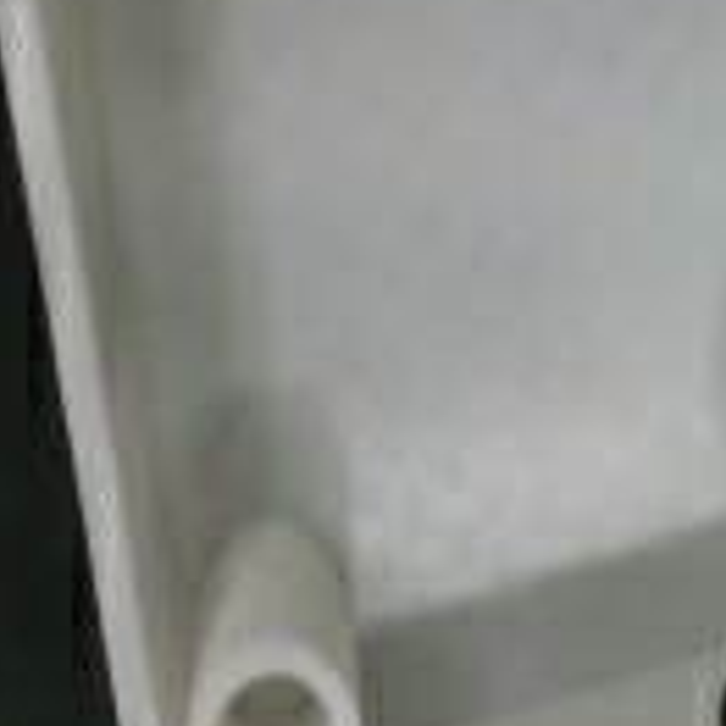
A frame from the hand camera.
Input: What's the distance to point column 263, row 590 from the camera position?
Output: 164 mm
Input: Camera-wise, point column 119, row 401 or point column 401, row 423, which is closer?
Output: point column 119, row 401
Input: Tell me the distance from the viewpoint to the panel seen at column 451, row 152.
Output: 166 mm
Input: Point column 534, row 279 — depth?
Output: 173 mm
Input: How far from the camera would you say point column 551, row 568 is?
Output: 186 mm
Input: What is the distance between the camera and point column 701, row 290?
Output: 177 mm
